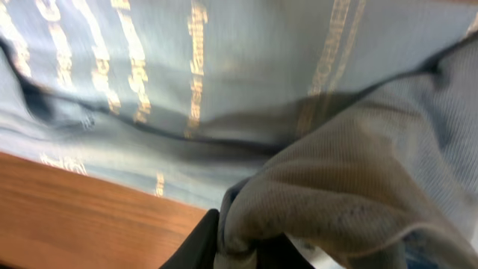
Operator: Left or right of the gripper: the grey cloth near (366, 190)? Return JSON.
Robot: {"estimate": "right"}
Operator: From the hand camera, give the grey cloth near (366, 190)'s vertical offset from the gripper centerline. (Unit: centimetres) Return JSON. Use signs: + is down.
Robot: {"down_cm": -1.2}
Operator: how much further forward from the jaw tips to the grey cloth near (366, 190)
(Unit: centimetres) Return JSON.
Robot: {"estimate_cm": 0.5}
